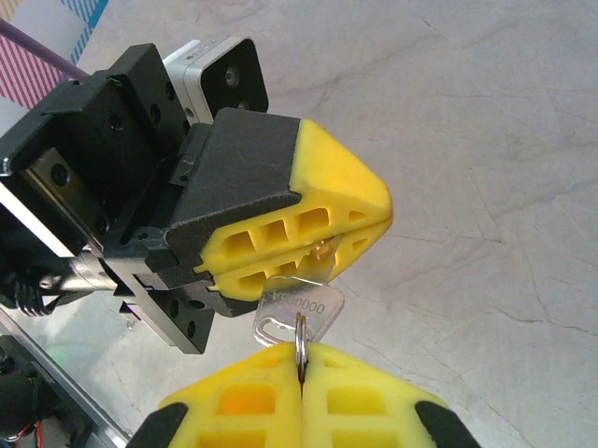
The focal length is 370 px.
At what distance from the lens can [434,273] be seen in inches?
10.32

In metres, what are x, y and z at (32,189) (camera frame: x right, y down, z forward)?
(-0.065, -0.009, 0.090)

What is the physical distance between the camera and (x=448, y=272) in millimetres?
258

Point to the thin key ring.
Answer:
(300,338)

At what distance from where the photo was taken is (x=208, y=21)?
450mm

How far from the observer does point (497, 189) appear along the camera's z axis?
0.848 feet

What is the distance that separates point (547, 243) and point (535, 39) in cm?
15.7

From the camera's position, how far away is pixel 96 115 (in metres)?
0.099

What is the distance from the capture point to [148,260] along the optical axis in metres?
0.100

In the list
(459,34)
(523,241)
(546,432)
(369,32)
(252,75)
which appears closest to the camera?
(252,75)

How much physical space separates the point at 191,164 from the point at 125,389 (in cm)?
32.3

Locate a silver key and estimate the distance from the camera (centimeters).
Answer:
(299, 308), 11.0 centimeters

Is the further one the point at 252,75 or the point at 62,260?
the point at 252,75

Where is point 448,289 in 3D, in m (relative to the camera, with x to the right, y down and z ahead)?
(0.108, 0.045, 0.255)

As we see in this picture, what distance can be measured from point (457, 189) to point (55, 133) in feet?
0.831

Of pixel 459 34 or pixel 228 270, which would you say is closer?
pixel 228 270

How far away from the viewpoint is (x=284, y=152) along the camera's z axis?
0.109 metres

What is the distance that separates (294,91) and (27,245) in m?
0.292

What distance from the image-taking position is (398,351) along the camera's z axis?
25.9cm
